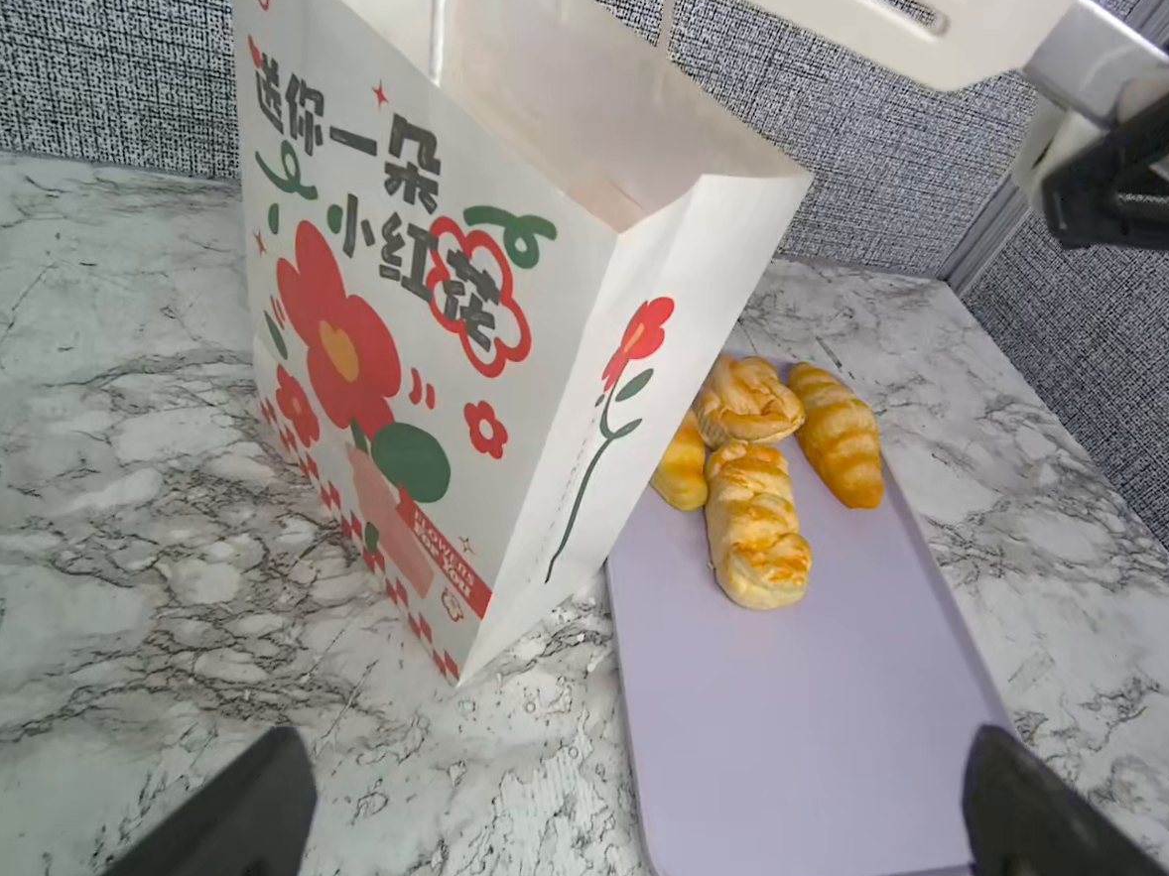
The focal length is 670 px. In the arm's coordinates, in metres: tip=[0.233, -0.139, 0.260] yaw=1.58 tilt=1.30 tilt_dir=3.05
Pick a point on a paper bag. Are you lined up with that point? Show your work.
Paper bag: at (436, 312)
Spot straight below the gripper: below the image
Offset right in the image ≈ -0.049 m
Offset up in the image ≈ 0.155 m
Image right, in the arm's axes = (cos(yaw), sin(yaw)) = (cos(1.58), sin(1.58)) = (-0.009, 1.000)
Image up, in the arm's axes = (-sin(yaw), cos(yaw)) = (-1.000, -0.009)
Move = offset right × image right + offset up × image up = -0.049 × (-0.009, 1.000) + 0.155 × (-1.000, -0.009) = (-0.155, -0.050) m
Goal = tip + move = (0.233, -0.139) + (-0.155, -0.050) = (0.078, -0.189) m
Length of the move = √((-0.155)² + (-0.050)²) = 0.163 m
Lined up (within 0.02 m)? 0.163 ≥ 0.02, so no
